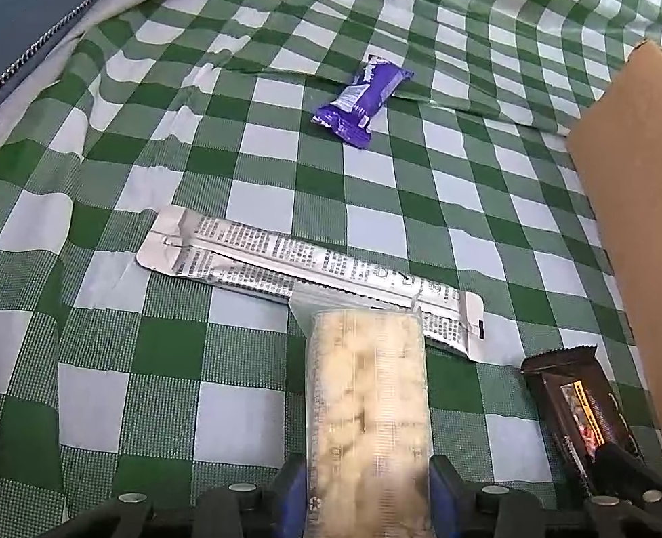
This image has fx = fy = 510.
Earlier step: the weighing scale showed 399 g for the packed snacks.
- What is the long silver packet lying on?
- A green and white checked cloth
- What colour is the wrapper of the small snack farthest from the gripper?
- Purple
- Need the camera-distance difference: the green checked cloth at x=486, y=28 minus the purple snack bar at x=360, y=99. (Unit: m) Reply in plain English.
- It's 0.207 meters deeper.
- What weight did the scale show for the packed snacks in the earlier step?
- The scale showed 399 g.
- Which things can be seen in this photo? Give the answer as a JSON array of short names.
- ["purple wrapped snack", "long silver packet", "cream-coloured food in a clear wrapper", "dark brown wrapped snack", "cardboard box", "checked cloth", "gripper"]
